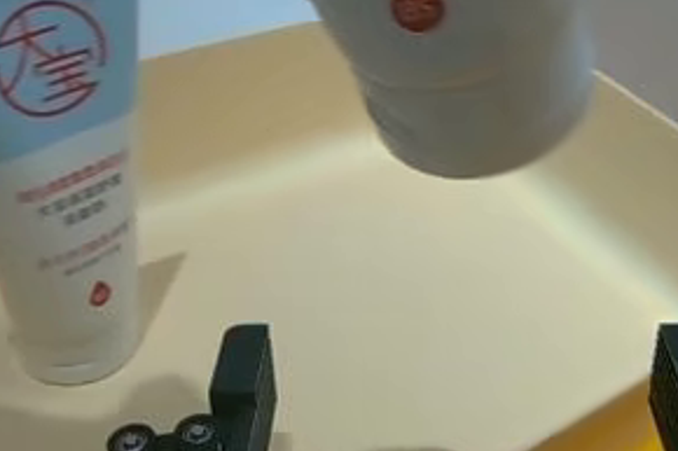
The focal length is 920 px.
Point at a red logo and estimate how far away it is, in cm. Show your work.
Location: (47, 43)
Edges: (50, 1), (50, 115)
Apparent size = 115 - 1 = 114 px
Actual size ~ 3.7 cm
Depth = focal length * actual size / apparent size = 920 * 3.7 / 114 = 29.9 cm
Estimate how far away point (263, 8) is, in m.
0.635
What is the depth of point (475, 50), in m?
0.160
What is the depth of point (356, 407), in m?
0.368
